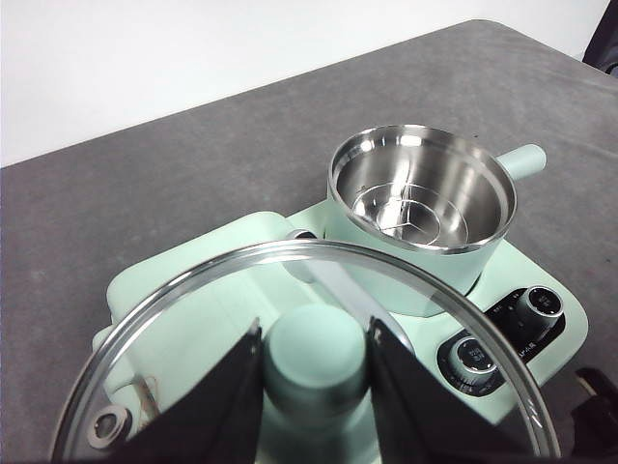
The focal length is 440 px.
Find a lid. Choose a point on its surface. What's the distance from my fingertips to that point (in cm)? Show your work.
Where the fingertips would meet: pixel (319, 337), depth ≈ 12.3 cm
Lid: pixel (335, 379), depth ≈ 11.0 cm
Forward = object depth - fingertip depth = 11.0 - 12.3 = -1.3 cm
Right of the fingertips ≈ 0.4 cm
Down from the fingertips ≈ 0.7 cm
Total distance = sqrt(forward^2 + right^2 + down^2) = sqrt((-1.3)^2 + 0.4^2 + 0.7^2) = 1.5 cm
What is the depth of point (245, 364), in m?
0.10
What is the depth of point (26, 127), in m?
0.55
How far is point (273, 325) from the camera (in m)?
0.12
